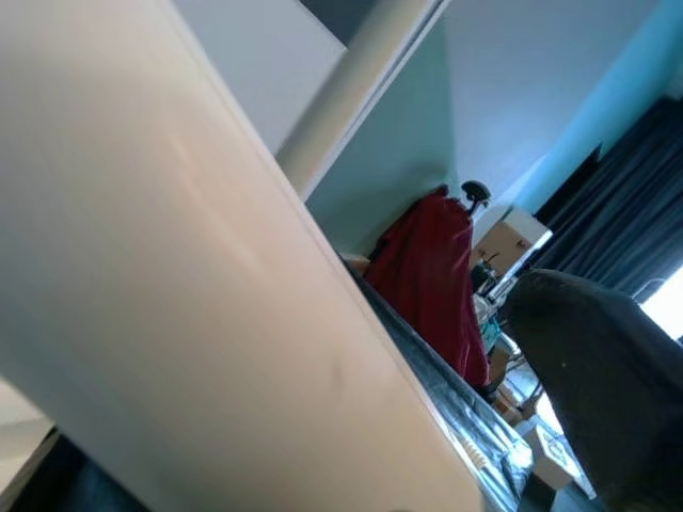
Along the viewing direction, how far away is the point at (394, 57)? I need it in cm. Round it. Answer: 28 centimetres
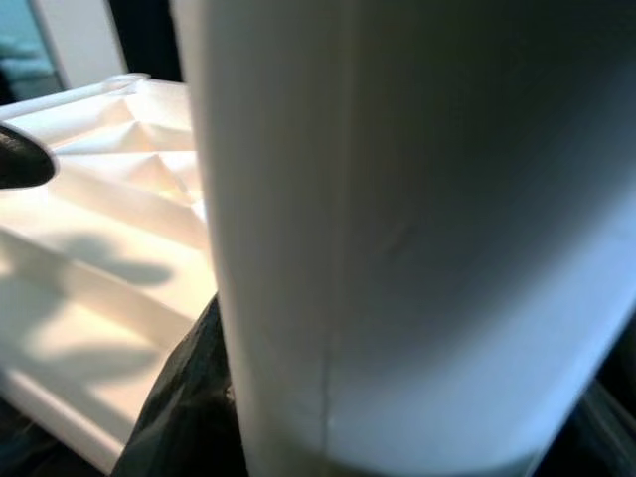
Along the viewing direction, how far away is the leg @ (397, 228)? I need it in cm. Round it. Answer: 5 centimetres
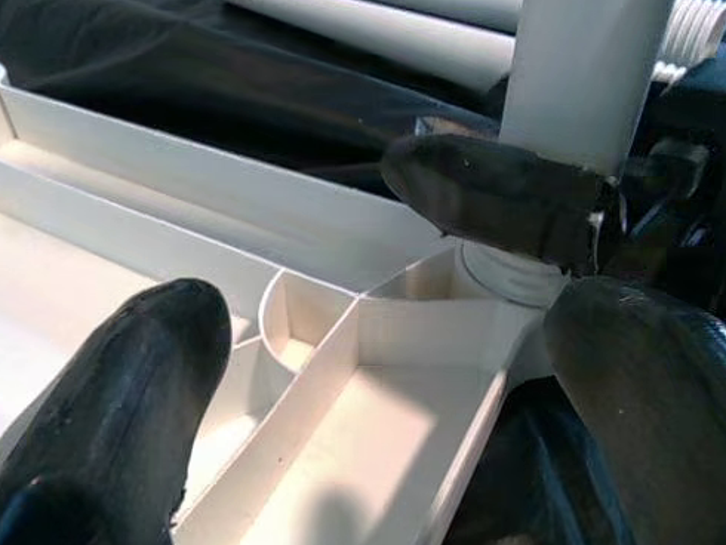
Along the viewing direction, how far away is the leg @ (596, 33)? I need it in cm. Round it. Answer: 13 centimetres
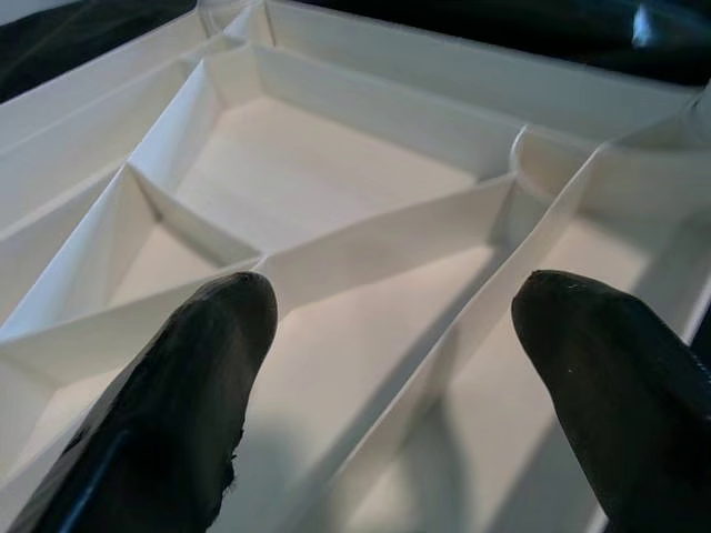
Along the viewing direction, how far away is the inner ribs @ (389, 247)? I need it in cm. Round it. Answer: 16 centimetres
